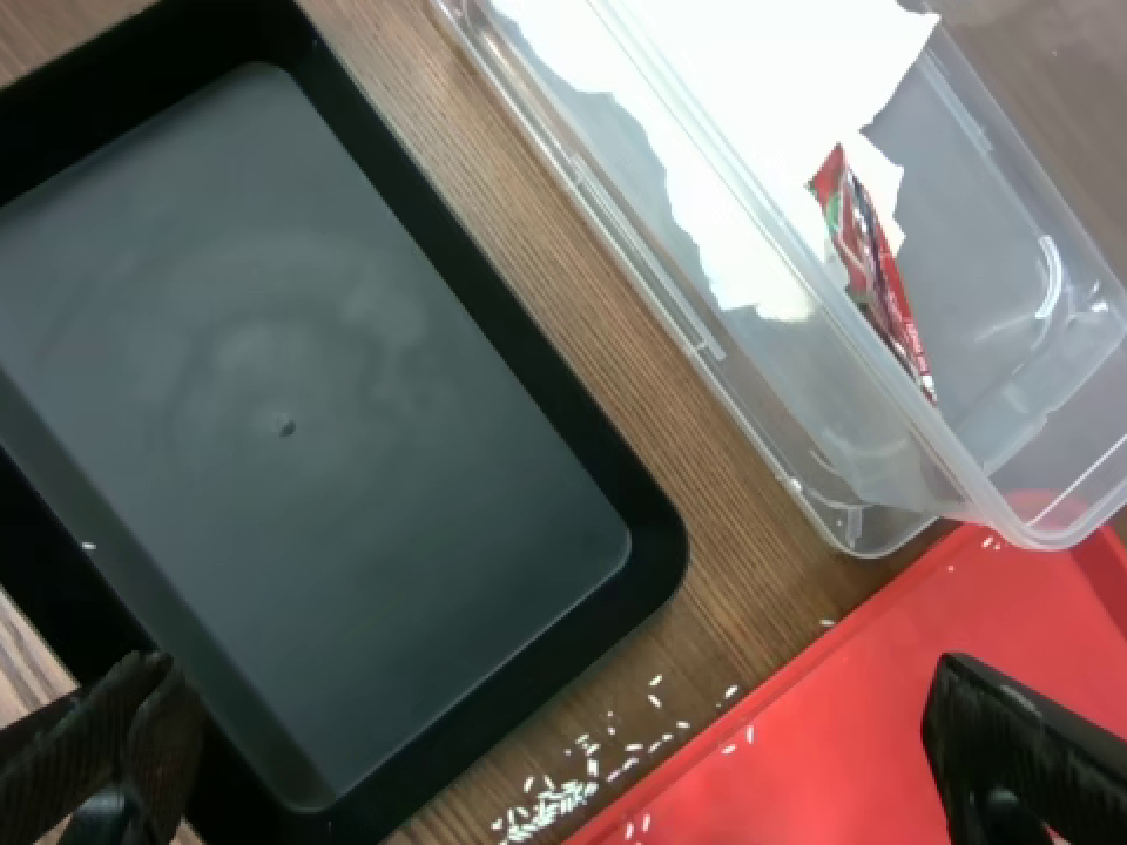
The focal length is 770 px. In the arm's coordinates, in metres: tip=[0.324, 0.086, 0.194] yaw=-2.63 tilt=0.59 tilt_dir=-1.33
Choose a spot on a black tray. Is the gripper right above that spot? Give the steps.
Black tray: pixel (280, 402)
Where the gripper would land: (464, 566)
Offset right in the picture ~ -0.071 m
Offset up in the picture ~ 0.062 m
Picture right, in the arm's axes = (cos(yaw), sin(yaw)) = (cos(-2.63), sin(-2.63)) = (-0.872, -0.490)
Picture up, in the arm's axes = (-sin(yaw), cos(yaw)) = (0.490, -0.872)
Move = offset right * picture right + offset up * picture up = -0.071 * (-0.872, -0.490) + 0.062 * (0.490, -0.872) = (0.092, -0.019) m
New position = tip + move = (0.324, 0.086) + (0.092, -0.019) = (0.416, 0.067) m
Length of the move = sqrt(0.092**2 + (-0.019)**2) = 0.094 m
Lined up (within 0.02 m)? 0.094 >= 0.02, so no
